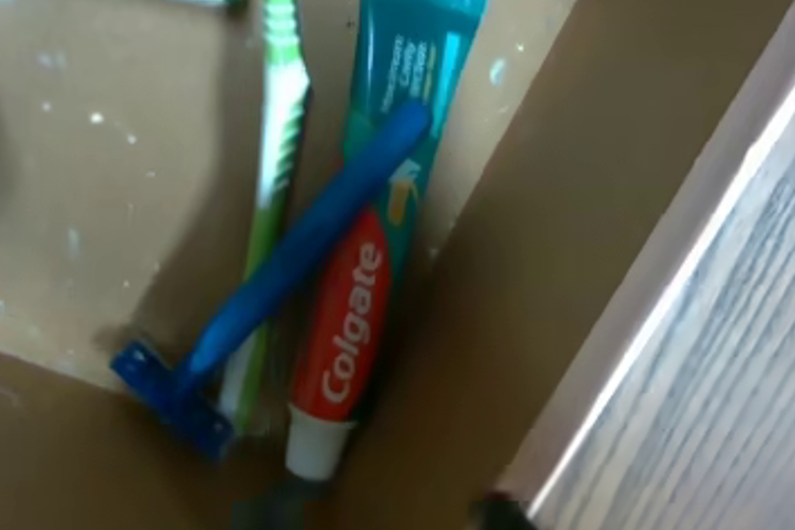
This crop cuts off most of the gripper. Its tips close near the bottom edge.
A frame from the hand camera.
Input: How far does the hand have to reach forward to get level with the blue razor at x=245, y=329? No need to be exact.
Output: 10 cm from the fingertips.
Input: Robot, is the green toothbrush at x=268, y=104 under 20 cm from your finger tips? True or false?
Output: True
Input: For alignment with the blue razor at x=245, y=329, is a left correction of the hand required? True or false?
Output: True
